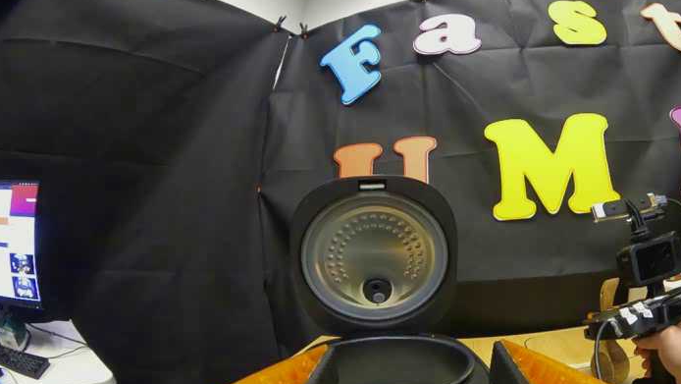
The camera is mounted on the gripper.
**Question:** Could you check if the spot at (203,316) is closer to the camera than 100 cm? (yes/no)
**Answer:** yes

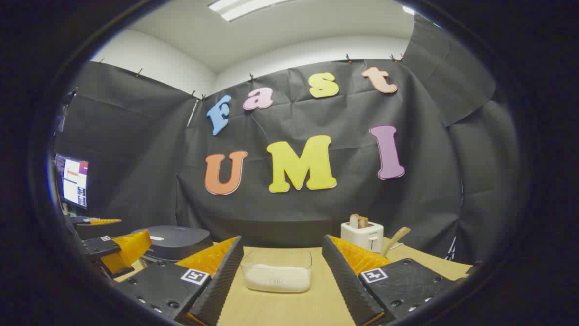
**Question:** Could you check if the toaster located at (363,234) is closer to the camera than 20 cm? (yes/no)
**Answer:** no

